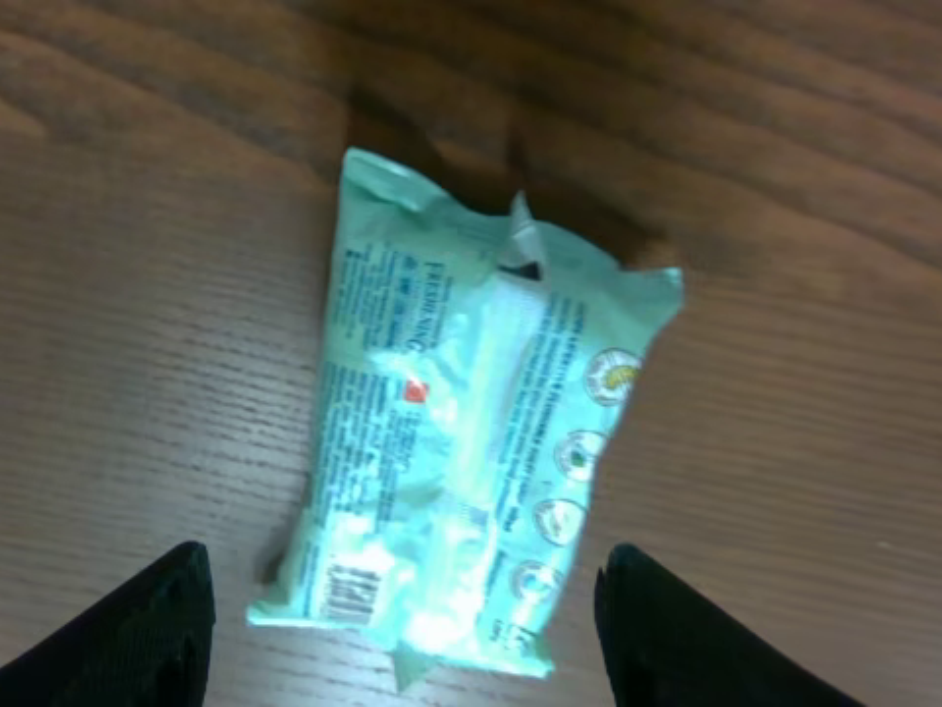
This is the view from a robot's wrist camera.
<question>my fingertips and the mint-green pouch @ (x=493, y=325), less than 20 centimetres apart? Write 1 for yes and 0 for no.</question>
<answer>1</answer>
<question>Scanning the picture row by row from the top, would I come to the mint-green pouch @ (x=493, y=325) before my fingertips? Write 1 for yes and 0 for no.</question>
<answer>1</answer>
